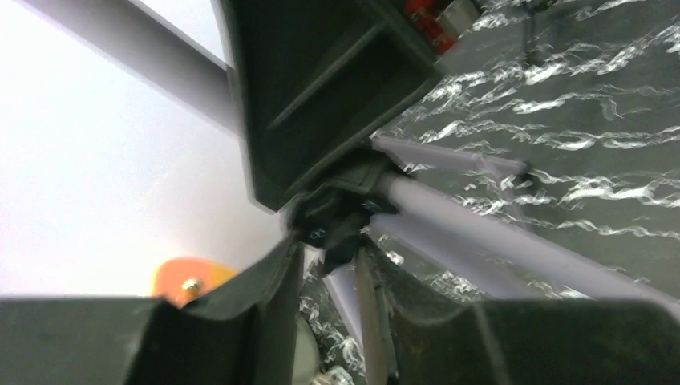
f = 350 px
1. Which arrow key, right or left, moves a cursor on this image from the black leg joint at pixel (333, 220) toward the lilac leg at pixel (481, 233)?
right
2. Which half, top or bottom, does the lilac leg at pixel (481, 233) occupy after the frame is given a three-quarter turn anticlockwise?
bottom
